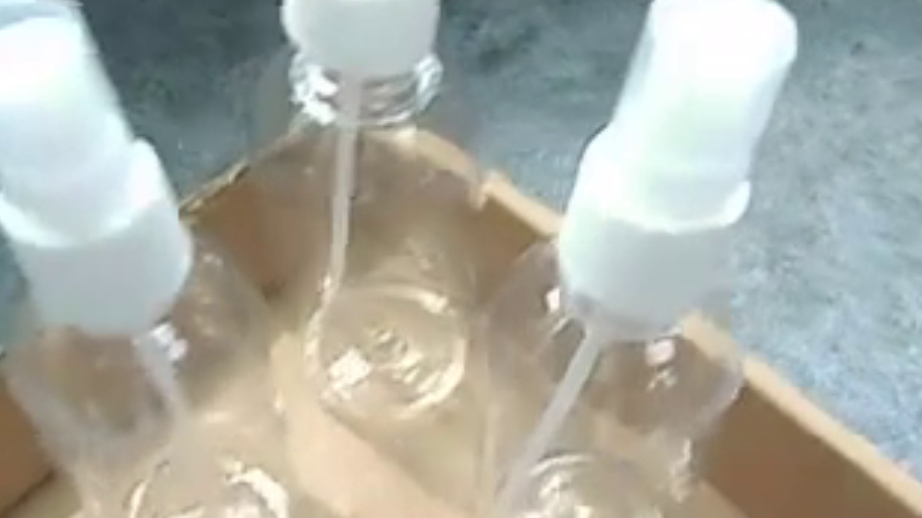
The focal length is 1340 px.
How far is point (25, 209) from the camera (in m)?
0.17
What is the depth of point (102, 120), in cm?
16.7
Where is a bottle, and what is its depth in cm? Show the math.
Pixel: (141, 346)
Edge pixels: (8, 365), (213, 250)
Apparent span = √((213 − 8)² + (365 − 250)²) = 235 px
Actual span ≈ 3.6 cm
Distance = focal length × actual span / apparent span = 1340 × 3.6 / 235 = 20.5 cm
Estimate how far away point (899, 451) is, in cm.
30.0
